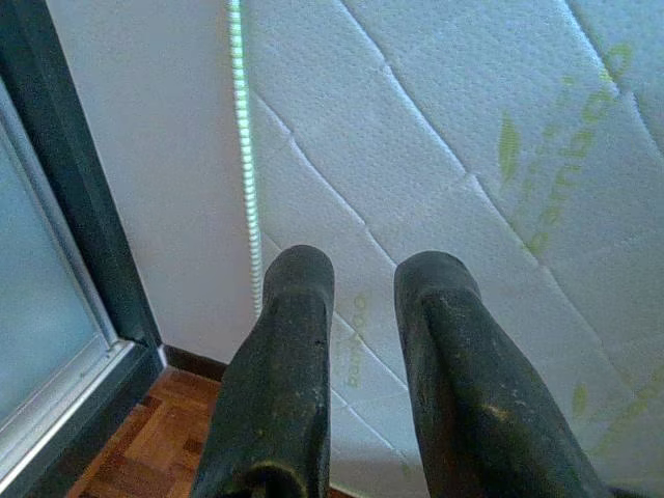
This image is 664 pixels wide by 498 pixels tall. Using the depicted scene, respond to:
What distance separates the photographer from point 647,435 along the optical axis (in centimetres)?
40.7

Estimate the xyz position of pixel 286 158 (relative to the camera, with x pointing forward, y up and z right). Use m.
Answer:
(0.356, 0.077, -0.042)

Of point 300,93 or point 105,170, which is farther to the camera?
point 105,170

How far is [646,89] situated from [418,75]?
0.443ft

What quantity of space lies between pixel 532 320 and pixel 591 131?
174 millimetres

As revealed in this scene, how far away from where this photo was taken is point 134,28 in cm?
45.9

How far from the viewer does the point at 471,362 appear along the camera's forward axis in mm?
61

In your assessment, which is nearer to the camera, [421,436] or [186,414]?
[421,436]

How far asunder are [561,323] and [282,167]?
0.278 metres

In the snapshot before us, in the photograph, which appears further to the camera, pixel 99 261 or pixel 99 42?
pixel 99 261

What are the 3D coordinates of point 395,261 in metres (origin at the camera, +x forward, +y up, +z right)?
(0.384, -0.012, 0.054)

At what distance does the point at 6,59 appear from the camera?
50.8 centimetres

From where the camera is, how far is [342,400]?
21.69 inches

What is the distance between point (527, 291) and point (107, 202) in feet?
1.968

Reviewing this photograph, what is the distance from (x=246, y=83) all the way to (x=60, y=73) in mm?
347

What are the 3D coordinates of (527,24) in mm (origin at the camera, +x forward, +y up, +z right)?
(247, 133, 113)

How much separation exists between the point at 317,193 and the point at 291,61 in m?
0.109

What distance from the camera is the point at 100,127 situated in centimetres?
57.1

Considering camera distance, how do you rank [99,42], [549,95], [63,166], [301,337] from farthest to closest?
[63,166] > [99,42] > [549,95] > [301,337]

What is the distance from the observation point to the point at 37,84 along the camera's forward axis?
1.700 feet

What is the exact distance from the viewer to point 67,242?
683 mm

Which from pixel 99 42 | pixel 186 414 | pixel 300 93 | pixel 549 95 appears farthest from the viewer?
pixel 186 414

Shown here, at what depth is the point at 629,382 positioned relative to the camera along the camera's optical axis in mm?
379
